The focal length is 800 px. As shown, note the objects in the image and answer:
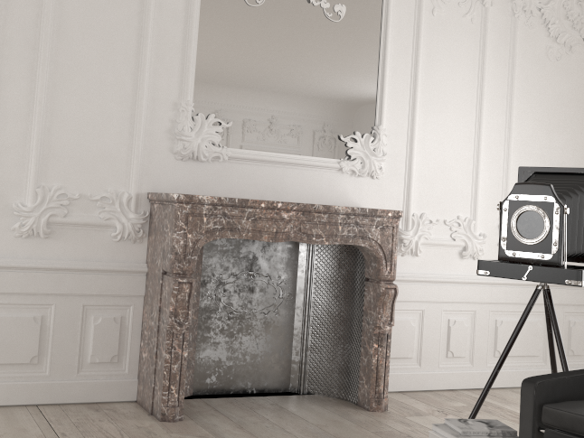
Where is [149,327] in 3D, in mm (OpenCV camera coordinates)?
(-824, 625, 4632)

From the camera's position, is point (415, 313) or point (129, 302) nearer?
point (129, 302)

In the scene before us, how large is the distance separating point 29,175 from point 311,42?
6.65 feet

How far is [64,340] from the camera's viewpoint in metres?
4.55

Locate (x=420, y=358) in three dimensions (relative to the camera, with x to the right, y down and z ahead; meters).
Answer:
(0.90, 0.97, 5.73)

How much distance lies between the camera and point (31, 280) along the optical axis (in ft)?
14.6

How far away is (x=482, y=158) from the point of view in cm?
593

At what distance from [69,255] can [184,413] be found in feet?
3.67

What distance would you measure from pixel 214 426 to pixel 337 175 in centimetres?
187

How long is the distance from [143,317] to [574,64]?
12.8 ft

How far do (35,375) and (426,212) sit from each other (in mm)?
2840

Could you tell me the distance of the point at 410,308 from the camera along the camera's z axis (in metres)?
5.67

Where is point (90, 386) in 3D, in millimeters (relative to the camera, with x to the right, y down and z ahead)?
(-1160, 966, 4623)

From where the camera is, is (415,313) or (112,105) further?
(415,313)

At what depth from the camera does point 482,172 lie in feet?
19.5

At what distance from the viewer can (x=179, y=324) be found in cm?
439

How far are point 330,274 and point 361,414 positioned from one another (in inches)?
36.4

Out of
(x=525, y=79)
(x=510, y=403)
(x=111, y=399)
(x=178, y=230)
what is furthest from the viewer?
(x=525, y=79)

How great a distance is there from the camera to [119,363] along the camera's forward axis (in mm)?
4720

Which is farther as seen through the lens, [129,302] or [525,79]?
[525,79]

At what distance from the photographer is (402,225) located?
5624 millimetres

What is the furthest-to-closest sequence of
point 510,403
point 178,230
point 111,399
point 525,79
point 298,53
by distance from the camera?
1. point 525,79
2. point 510,403
3. point 298,53
4. point 111,399
5. point 178,230

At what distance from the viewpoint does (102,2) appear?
15.0ft
